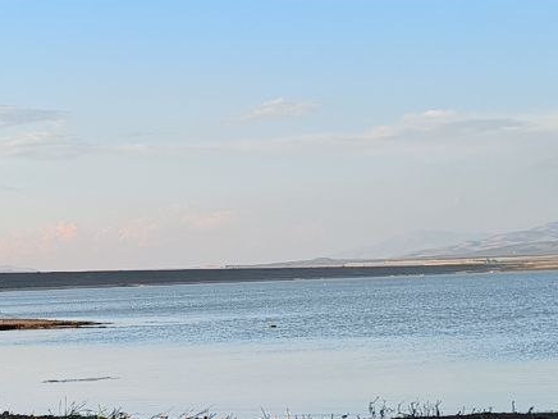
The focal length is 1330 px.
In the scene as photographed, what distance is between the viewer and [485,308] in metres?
76.9

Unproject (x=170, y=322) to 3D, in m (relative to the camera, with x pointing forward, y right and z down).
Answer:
(64.50, -5.22, 5.47)

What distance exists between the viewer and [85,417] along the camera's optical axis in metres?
16.6

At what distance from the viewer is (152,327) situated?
5864 centimetres

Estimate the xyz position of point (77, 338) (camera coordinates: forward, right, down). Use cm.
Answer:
(4962, -755, 487)

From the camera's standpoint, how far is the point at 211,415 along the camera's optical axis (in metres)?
21.1

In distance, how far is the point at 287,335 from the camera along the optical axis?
49.9 metres

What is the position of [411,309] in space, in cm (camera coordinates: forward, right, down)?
(7763, 745, 573)

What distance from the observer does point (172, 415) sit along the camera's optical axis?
20924mm

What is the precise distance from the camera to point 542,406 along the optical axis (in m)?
23.3

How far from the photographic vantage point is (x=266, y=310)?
80.5 meters

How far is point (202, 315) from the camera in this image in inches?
2889
